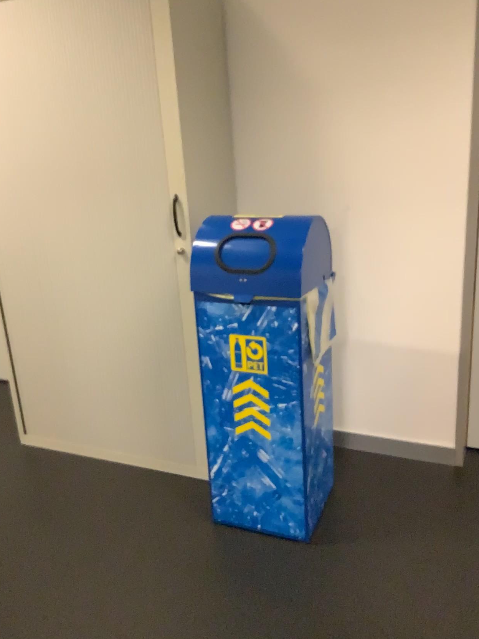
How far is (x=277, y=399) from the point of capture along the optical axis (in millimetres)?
2006

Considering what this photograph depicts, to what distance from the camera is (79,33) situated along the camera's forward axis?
2.10 m

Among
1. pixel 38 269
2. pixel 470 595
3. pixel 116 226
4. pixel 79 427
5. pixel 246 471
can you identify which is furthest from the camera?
pixel 79 427

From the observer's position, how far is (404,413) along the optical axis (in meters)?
2.58

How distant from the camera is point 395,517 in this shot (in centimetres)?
224

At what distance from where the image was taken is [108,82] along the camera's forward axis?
2.12 meters

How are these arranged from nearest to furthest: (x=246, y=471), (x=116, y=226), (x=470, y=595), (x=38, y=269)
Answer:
1. (x=470, y=595)
2. (x=246, y=471)
3. (x=116, y=226)
4. (x=38, y=269)

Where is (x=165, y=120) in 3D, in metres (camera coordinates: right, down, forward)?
(-0.25, -0.69, 2.10)

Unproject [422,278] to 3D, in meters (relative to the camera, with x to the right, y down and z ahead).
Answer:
(0.70, -0.16, 2.36)

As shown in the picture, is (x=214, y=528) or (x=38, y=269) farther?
(x=38, y=269)

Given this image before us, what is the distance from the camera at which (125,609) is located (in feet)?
6.22

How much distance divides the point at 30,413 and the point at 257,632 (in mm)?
1534

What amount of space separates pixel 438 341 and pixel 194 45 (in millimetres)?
1436

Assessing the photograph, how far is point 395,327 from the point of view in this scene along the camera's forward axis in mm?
2460

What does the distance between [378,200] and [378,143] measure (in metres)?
0.21

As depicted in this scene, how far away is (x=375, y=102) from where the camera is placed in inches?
86.8

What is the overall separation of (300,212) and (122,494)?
1.32 meters

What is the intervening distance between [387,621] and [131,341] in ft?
4.36

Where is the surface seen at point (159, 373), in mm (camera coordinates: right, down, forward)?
(-317, 214, 2462)

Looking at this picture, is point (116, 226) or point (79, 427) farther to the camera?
point (79, 427)

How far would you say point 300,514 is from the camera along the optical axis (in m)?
2.14

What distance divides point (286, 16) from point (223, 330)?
1185 mm
